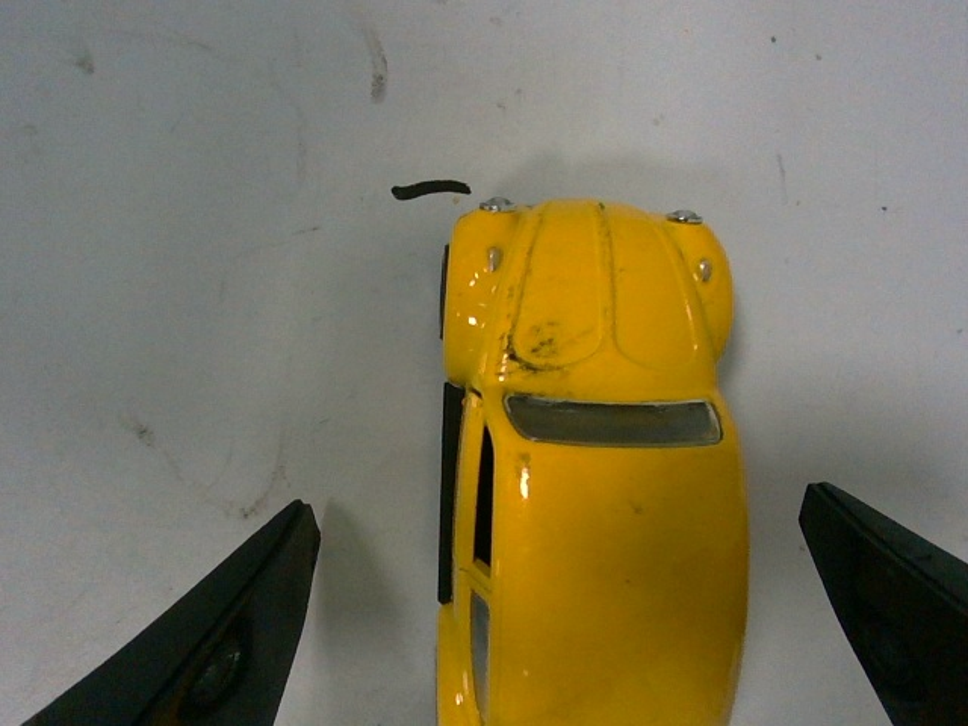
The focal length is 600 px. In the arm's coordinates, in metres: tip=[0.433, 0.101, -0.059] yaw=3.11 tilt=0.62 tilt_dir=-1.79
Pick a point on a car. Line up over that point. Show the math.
Car: at (596, 484)
Where the gripper would land: (531, 505)
Gap right in the picture: about 0.004 m
Gap up in the picture: about 0.006 m
Picture right, in the arm's axes = (cos(yaw), sin(yaw)) = (cos(3.11), sin(3.11)) = (-1.000, 0.032)
Picture up, in the arm's axes = (-sin(yaw), cos(yaw)) = (-0.032, -1.000)
Move = gap right * picture right + gap up * picture up = 0.004 * (-1.000, 0.032) + 0.006 * (-0.032, -1.000) = (-0.004, -0.006) m
Goal = tip + move = (0.433, 0.101) + (-0.004, -0.006) = (0.429, 0.095) m
Length of the move = sqrt((-0.004)^2 + (-0.006)^2) = 0.007 m
Lined up to begin with (within 0.02 m)? 0.007 < 0.02, so yes
